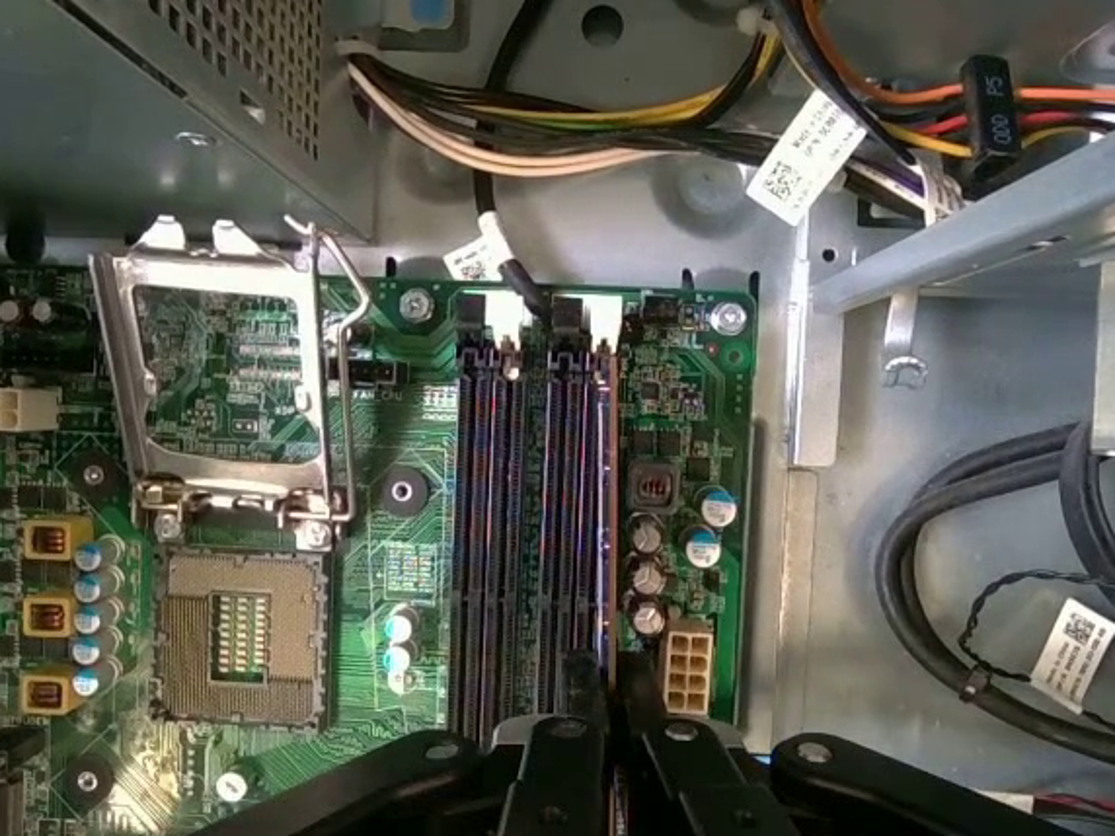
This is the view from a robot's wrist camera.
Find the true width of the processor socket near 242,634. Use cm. Approx. 4.0 cm.
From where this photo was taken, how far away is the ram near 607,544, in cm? Approx. 16.2 cm.
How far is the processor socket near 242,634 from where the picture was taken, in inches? Approx. 7.2 in.
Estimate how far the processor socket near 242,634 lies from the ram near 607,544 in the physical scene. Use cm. Approx. 9.2 cm.
